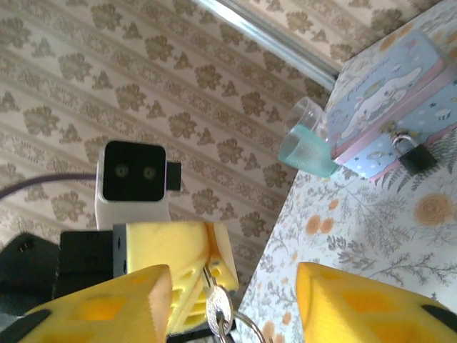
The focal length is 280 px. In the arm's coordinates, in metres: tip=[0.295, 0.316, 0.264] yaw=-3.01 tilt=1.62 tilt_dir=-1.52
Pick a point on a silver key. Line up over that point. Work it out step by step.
Silver key: at (219, 309)
Spot straight below the gripper: right of the image
Gap right in the image ~ -0.023 m
Gap up in the image ~ 0.009 m
Image right, in the arm's axes = (cos(yaw), sin(yaw)) = (cos(-3.01), sin(-3.01)) = (-0.991, -0.131)
Image up, in the arm's axes = (-sin(yaw), cos(yaw)) = (0.131, -0.991)
Move = gap right * image right + gap up * image up = -0.023 * (-0.991, -0.131) + 0.009 * (0.131, -0.991) = (0.024, -0.006) m
Target = tip + move = (0.295, 0.316) + (0.024, -0.006) = (0.319, 0.310) m
Length of the move = sqrt(0.024**2 + (-0.006)**2) = 0.025 m
Lined up already (within 0.02 m)? 0.025 >= 0.02, so no
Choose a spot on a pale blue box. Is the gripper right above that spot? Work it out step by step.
Pale blue box: at (385, 93)
Spot straight below the gripper: right of the image
Gap right in the image ~ 0.137 m (measured parallel to the ground, though from here the point appears left of the landing spot)
Gap up in the image ~ 0.300 m
Image right, in the arm's axes = (cos(yaw), sin(yaw)) = (cos(-3.01), sin(-3.01)) = (-0.991, -0.131)
Image up, in the arm's axes = (-sin(yaw), cos(yaw)) = (0.131, -0.991)
Move = gap right * image right + gap up * image up = 0.137 * (-0.991, -0.131) + 0.300 * (0.131, -0.991) = (-0.096, -0.315) m
Target = tip + move = (0.295, 0.316) + (-0.096, -0.315) = (0.199, 0.001) m
Length of the move = sqrt((-0.096)**2 + (-0.315)**2) = 0.329 m
Lined up (within 0.02 m)? 0.329 >= 0.02, so no
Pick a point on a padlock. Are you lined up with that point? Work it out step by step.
Padlock: at (414, 153)
Spot straight below the gripper: right of the image
Gap right in the image ~ 0.090 m (measured parallel to the ground, though from here the point appears left of the landing spot)
Gap up in the image ~ 0.250 m
Image right, in the arm's axes = (cos(yaw), sin(yaw)) = (cos(-3.01), sin(-3.01)) = (-0.991, -0.131)
Image up, in the arm's axes = (-sin(yaw), cos(yaw)) = (0.131, -0.991)
Move = gap right * image right + gap up * image up = 0.090 * (-0.991, -0.131) + 0.250 * (0.131, -0.991) = (-0.056, -0.260) m
Target = tip + move = (0.295, 0.316) + (-0.056, -0.260) = (0.239, 0.056) m
Length of the move = sqrt((-0.056)**2 + (-0.260)**2) = 0.266 m
Lined up (within 0.02 m)? 0.266 >= 0.02, so no
